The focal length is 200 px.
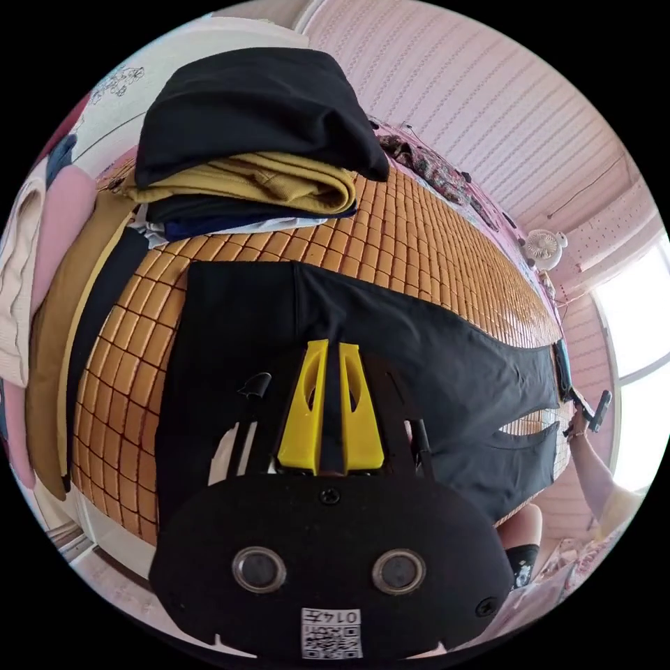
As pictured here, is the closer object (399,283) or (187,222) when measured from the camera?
(187,222)

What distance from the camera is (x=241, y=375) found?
0.561 feet

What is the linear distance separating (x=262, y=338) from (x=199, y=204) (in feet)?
0.533

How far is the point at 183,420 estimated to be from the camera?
0.140 m

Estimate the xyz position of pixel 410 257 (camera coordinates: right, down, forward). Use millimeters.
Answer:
(128, -147, 316)

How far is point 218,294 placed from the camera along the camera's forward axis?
180mm

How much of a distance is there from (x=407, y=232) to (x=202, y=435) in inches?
17.61

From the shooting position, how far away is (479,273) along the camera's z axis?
0.424 metres

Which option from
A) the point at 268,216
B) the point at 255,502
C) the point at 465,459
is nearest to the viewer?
the point at 255,502

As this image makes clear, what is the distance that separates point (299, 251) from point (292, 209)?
0.057 meters

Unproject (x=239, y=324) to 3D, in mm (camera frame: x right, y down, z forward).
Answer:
(-97, -16, 181)

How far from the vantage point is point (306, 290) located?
0.208 m

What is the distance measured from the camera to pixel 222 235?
0.212 metres

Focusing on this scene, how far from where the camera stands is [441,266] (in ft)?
1.139

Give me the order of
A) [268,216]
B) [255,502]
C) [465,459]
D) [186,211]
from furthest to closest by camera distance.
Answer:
1. [465,459]
2. [268,216]
3. [186,211]
4. [255,502]

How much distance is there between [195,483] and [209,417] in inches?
2.69

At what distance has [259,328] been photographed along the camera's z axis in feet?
0.610

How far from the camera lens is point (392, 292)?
261 millimetres

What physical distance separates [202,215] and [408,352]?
29.4 cm

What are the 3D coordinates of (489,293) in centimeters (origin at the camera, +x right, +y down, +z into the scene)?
(39.9, -12.5, 41.5)

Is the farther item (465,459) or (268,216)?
(465,459)

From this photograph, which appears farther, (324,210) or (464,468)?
(464,468)

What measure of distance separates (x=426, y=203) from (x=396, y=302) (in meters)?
0.429
